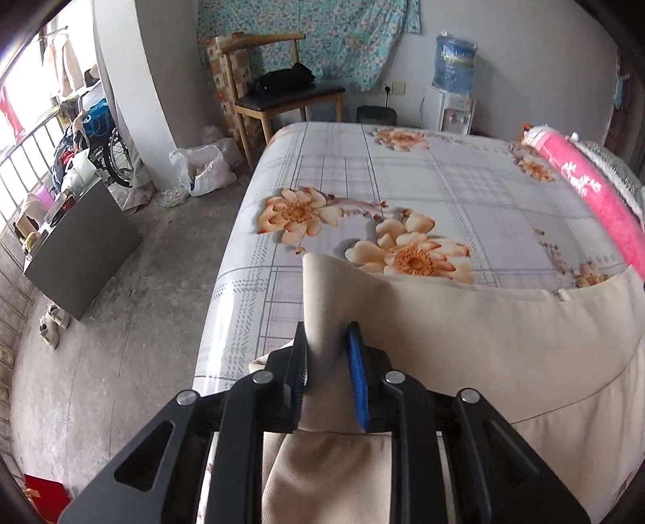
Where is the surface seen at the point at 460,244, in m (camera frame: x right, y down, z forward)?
(0.135, -0.026, 0.215)

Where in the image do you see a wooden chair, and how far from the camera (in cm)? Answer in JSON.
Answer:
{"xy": [278, 97], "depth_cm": 79.6}

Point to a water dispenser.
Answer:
(452, 81)

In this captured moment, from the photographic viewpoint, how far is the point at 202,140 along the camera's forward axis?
1.17 meters

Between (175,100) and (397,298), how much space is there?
4.672 ft

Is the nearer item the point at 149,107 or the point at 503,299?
the point at 503,299

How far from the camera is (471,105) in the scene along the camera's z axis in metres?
1.05

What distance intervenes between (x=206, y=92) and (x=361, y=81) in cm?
96.0

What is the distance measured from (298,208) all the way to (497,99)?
1913 mm

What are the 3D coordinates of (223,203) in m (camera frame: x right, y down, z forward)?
(-0.466, -0.321, 1.072)

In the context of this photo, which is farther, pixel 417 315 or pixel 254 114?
pixel 254 114

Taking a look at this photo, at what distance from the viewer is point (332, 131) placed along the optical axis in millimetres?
379

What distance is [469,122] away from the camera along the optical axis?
116.0 cm

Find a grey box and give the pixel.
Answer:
(81, 250)

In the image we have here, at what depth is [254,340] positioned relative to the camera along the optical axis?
17.0cm

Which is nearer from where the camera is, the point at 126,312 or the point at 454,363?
the point at 454,363

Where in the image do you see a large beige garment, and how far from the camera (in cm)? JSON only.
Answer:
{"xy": [484, 343], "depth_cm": 12.9}

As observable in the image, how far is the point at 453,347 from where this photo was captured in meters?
0.13

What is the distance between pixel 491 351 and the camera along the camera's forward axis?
126 millimetres

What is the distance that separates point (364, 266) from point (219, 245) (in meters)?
0.84

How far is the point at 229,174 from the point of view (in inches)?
45.18

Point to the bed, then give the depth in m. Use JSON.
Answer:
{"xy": [403, 181], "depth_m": 0.279}
